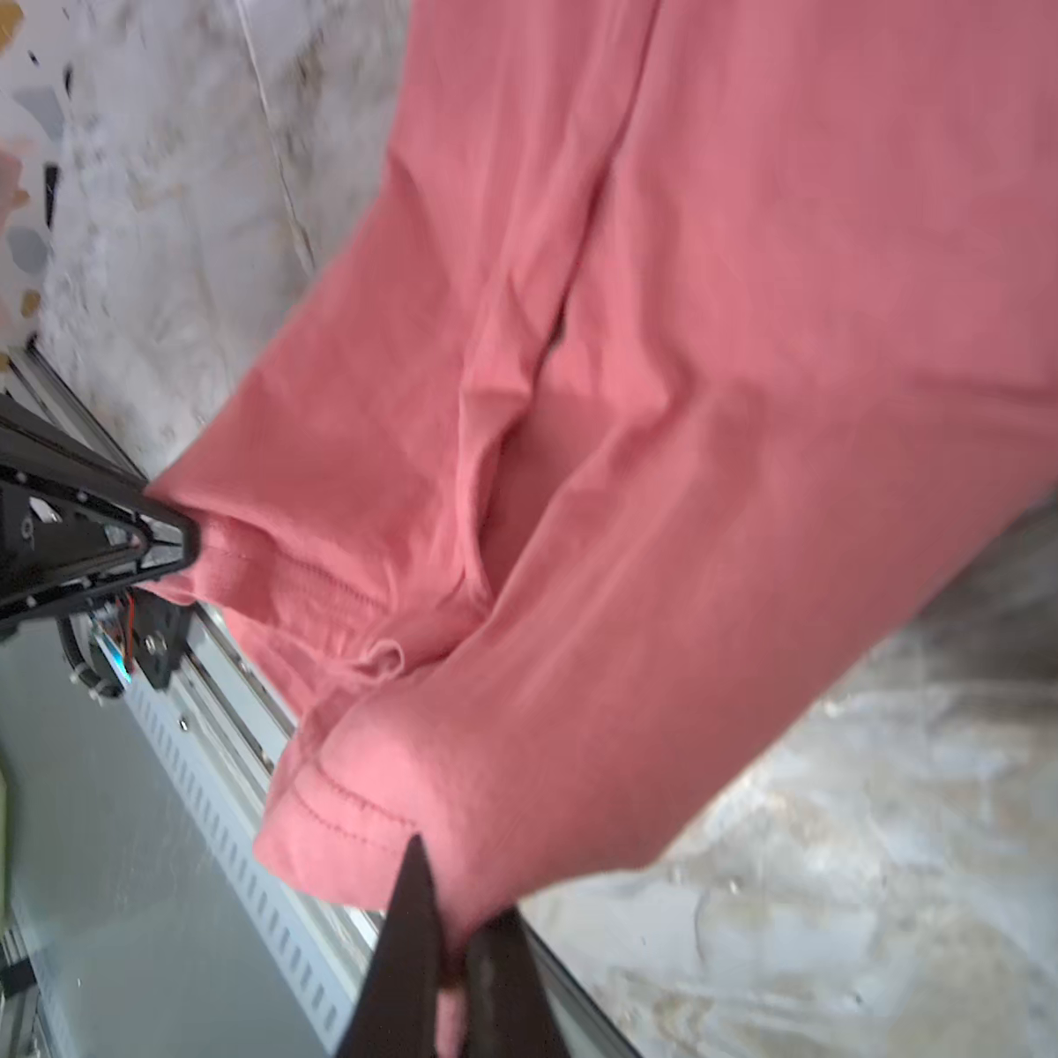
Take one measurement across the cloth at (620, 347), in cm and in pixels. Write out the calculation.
Physical size ≈ 21.1 cm
Endpoints: (370, 210), (982, 546)
Apparent size = √((982 − 370)² + (546 − 210)²) = 698 px
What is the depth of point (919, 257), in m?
0.131
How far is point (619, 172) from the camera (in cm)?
17.3
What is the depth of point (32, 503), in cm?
18.3
